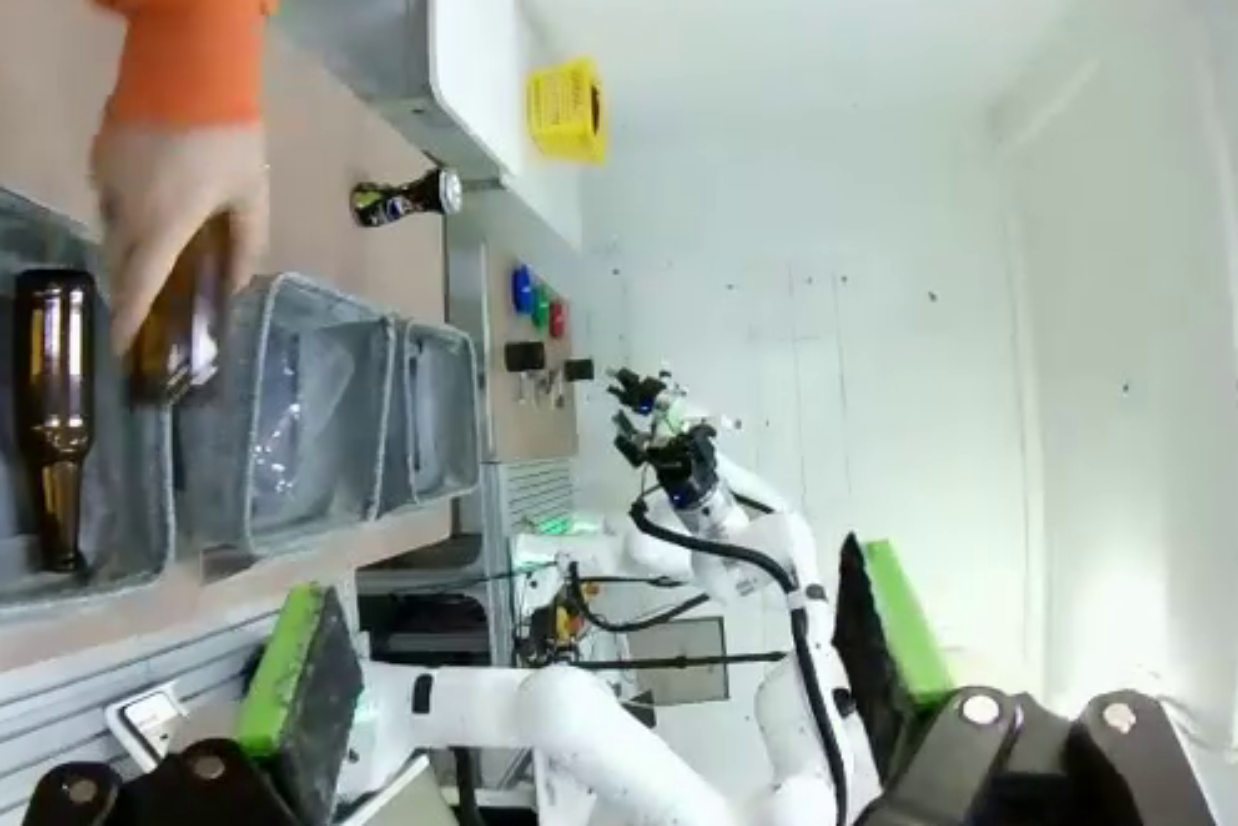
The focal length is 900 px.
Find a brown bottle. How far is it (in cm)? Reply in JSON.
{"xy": [58, 308], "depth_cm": 51.2}
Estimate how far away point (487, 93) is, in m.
1.826
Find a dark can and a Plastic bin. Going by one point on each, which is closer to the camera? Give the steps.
Dark can: at (435, 195), depth ~ 107.8 cm
Plastic bin: at (435, 445), depth ~ 127.9 cm
Comparison: 107.8 < 127.9
Answer: dark can
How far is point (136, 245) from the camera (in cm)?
39.8
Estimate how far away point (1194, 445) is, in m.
2.179
